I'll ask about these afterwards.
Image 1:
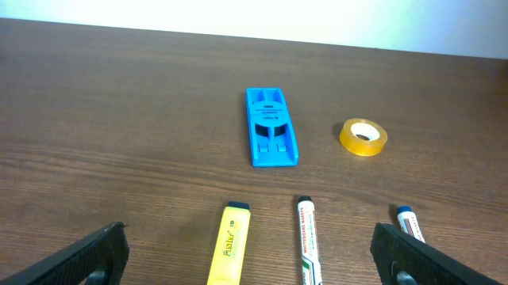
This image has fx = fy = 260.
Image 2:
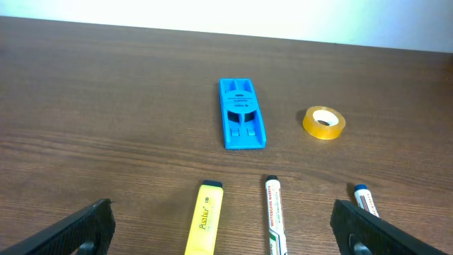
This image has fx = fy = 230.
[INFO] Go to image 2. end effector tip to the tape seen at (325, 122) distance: 11.3in
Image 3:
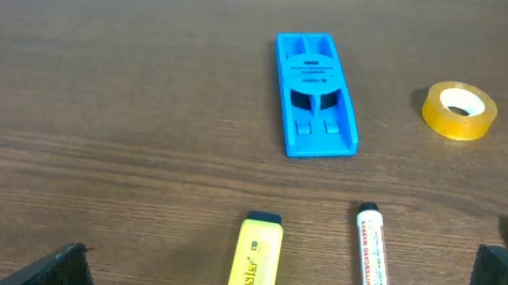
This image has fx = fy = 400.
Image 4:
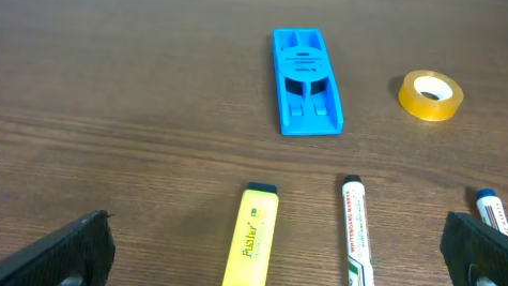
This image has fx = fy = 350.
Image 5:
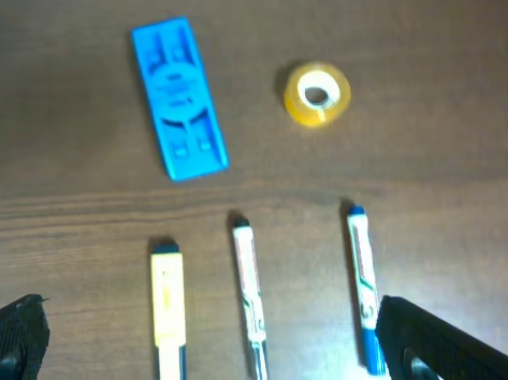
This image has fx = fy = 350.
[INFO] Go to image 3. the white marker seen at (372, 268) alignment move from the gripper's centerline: 2.0in right, 4.1in down
